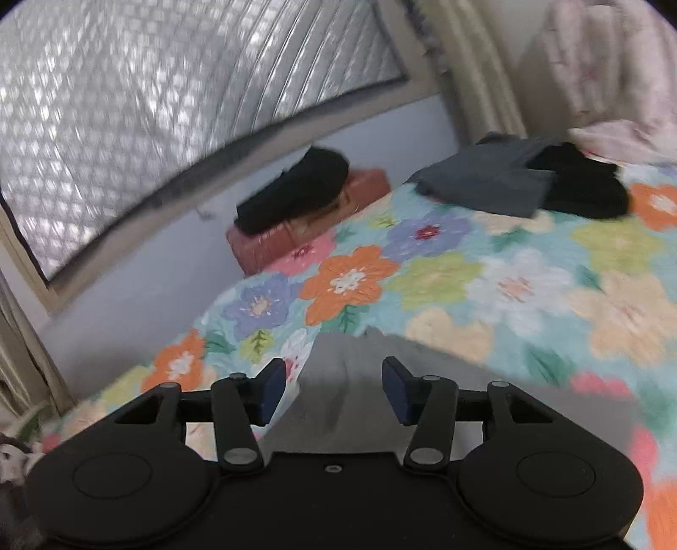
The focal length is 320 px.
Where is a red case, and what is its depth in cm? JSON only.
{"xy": [254, 253], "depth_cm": 66.6}
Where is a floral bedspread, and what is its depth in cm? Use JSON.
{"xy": [555, 298], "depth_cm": 26.9}
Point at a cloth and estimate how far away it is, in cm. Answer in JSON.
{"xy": [342, 411], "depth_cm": 26.3}
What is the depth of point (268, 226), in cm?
71.2
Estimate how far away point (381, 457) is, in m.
0.057
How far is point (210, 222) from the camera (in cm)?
92.0
